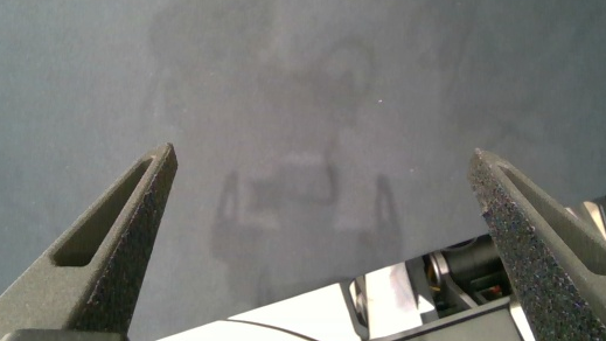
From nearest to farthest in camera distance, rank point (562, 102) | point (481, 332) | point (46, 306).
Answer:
point (46, 306) → point (562, 102) → point (481, 332)

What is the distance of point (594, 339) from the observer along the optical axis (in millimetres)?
73

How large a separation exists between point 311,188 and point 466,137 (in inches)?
4.65

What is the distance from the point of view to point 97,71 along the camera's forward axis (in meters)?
0.26

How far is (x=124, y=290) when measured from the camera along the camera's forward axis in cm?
8.4

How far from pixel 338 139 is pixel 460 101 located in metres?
0.09

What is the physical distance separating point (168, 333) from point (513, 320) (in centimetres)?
27.4

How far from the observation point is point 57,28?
0.846 feet

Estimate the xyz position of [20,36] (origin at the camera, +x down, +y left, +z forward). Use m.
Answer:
(-0.094, 0.199, 0.257)

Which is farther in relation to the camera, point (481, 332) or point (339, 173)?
point (481, 332)

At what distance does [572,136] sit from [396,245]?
0.499 feet

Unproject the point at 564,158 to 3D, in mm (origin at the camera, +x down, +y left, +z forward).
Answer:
(-9, -191, 281)

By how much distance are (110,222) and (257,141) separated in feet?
0.60

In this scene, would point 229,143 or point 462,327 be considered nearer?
point 229,143

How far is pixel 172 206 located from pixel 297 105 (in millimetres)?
114

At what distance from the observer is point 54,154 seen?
0.26 m

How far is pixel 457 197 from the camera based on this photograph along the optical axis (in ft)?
0.91

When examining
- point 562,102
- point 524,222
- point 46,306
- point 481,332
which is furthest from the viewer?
point 481,332

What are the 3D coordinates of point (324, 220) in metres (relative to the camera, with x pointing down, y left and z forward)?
(0.036, -0.015, 0.273)

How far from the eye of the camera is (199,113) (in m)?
0.27

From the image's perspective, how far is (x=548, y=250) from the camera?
0.09 m

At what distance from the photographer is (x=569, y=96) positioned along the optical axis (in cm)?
27.9

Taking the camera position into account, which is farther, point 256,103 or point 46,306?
point 256,103
